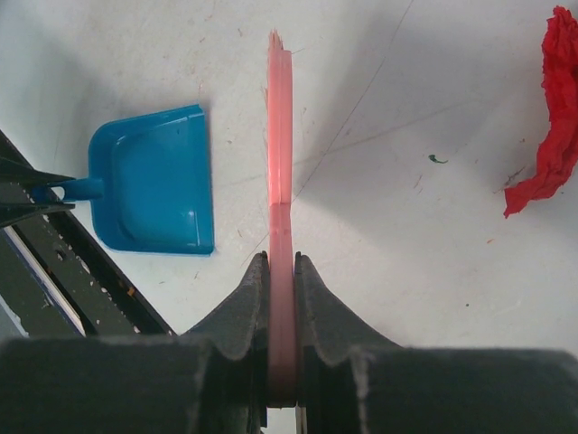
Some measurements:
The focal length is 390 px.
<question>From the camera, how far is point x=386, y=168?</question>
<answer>Point x=386, y=168 sits about 27.5 centimetres away.</answer>
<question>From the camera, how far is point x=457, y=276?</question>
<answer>Point x=457, y=276 sits about 25.8 centimetres away.</answer>
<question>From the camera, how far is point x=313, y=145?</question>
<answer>Point x=313, y=145 sits about 29.6 centimetres away.</answer>
